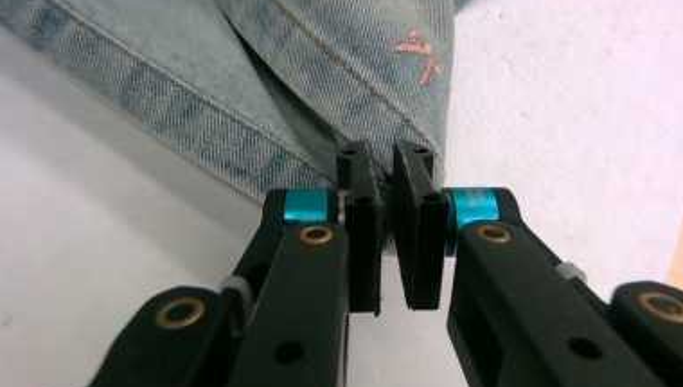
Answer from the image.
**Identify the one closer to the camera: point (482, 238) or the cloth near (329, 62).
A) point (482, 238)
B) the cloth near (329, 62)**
A) point (482, 238)

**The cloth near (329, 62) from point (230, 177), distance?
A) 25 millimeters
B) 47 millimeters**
B) 47 millimeters

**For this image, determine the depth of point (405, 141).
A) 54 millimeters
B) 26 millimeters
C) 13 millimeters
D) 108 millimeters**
D) 108 millimeters

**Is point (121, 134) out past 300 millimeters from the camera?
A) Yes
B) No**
B) No

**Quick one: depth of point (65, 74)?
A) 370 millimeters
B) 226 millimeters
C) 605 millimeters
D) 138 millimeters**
D) 138 millimeters

